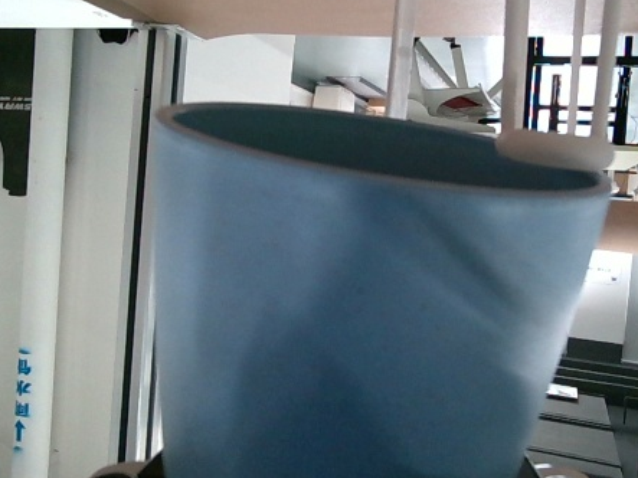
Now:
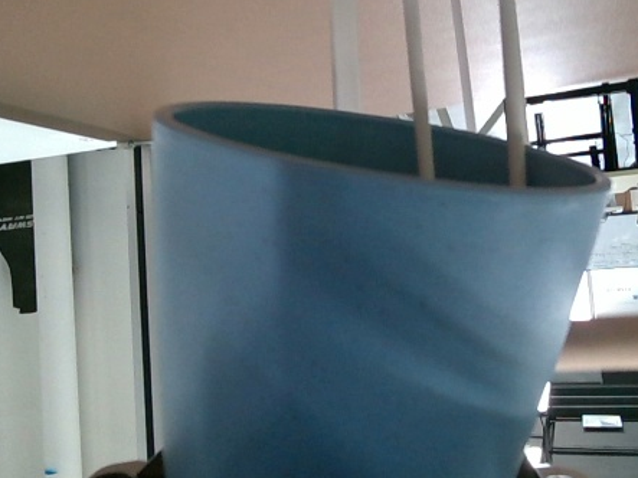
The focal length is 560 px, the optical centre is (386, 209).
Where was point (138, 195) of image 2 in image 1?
[147, 79]
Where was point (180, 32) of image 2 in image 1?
out of view
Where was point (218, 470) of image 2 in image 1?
on the gripper
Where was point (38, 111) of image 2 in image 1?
out of view
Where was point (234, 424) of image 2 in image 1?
on the gripper
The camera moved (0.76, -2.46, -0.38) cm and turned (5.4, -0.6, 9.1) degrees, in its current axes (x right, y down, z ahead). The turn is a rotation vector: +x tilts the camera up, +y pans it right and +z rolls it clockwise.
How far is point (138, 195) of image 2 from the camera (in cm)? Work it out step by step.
Same point in image 1: (147, 79)
Lens distortion: small
Corrected for the turn = (147, 79) rotated by (-5.4, 0.6, -9.1) degrees = (144, 172)
Shift in y = 172 − 195 = -23 px
Pixels from centre = 172 − 209 = -37 px
Depth = (focal length × move down − pixels from centre × move ahead) ÷ shift = (560 × (-2.46) − (-37) × (-0.38)) ÷ (-23) = (-1377.6 − 14.06) ÷ (-23) = -1391.66 ÷ (-23) = 60.5 cm
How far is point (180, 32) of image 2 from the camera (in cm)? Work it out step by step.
Same point in image 1: out of view, so can't triangulate
Estimated depth ≈ 32.7 cm
